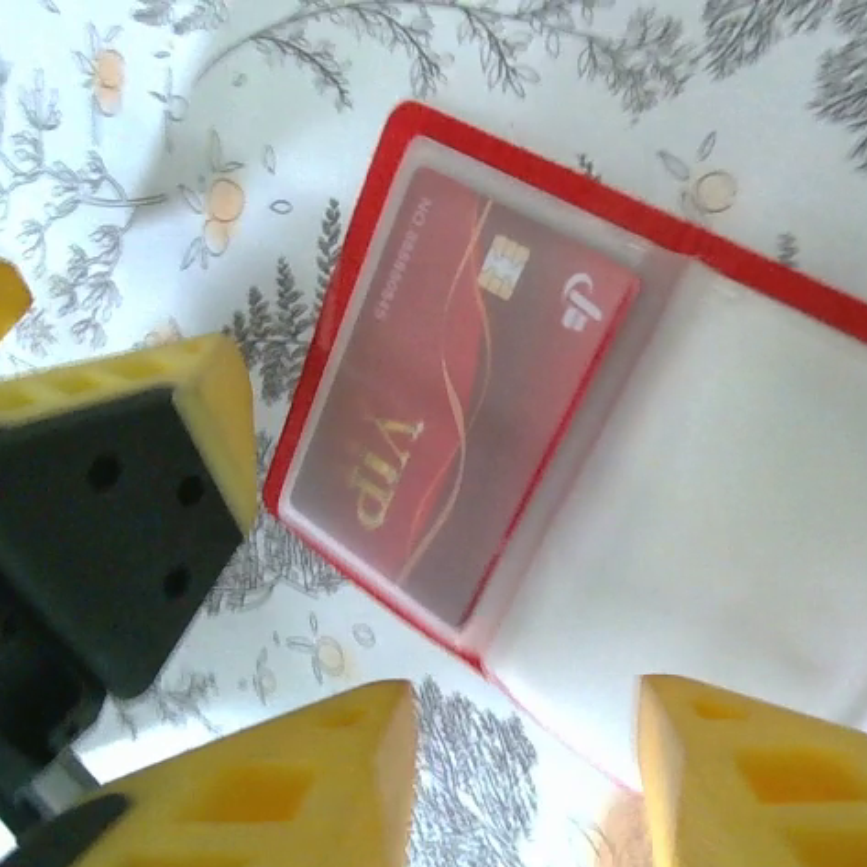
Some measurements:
Input: How far does the card holder at (789, 550) sit to either side of the jaws?
A) 0.050 meters to the left
B) 0.050 meters to the right
Output: B) 0.050 meters to the right
Input: how far forward must the claw go to be level with the card holder at (789, 550)
A) 0.181 meters
B) 0.043 meters
C) 0.021 meters
D) 0.088 meters
Output: B) 0.043 meters
